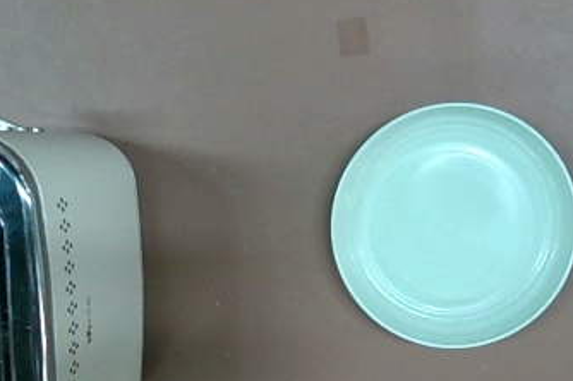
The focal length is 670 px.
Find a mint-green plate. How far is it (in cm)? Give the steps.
Location: (453, 215)
Endpoints: (455, 103), (455, 347)
Apparent span = 347 − 103 = 244 px
Physical span ≈ 19.9 cm
Depth = focal length × physical span ÷ apparent span = 670 × 19.9 ÷ 244 = 54.6 cm
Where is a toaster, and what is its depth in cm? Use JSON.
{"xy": [7, 222], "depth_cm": 37.9}
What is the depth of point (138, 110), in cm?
55.0
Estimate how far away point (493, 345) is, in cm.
56.9
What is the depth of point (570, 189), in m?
0.53
